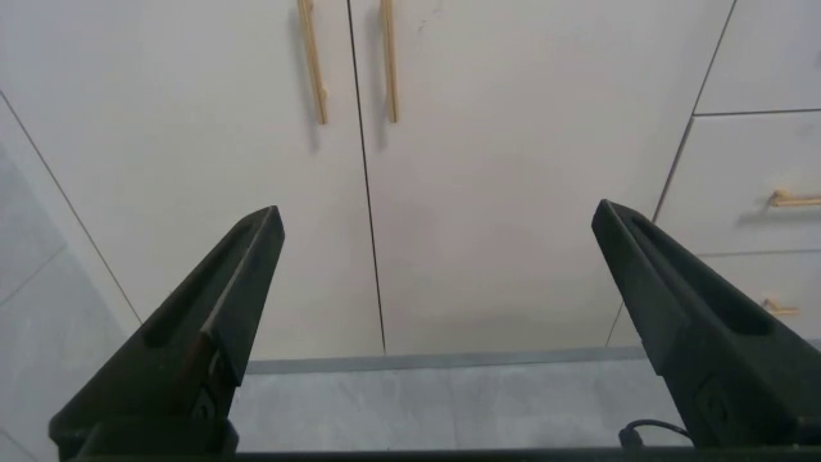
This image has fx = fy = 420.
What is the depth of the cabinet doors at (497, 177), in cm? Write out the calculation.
Physical span ≈ 39.9 cm
Opposite edges: (368, 177), (666, 177)
Span in pixels = 666 - 368 = 298 px
Distance from the camera = focal length * physical span / span in pixels = 420 * 39.9 / 298 = 56.2 cm
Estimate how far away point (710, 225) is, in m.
0.60
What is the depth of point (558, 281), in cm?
66.4
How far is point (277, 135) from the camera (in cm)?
51.2
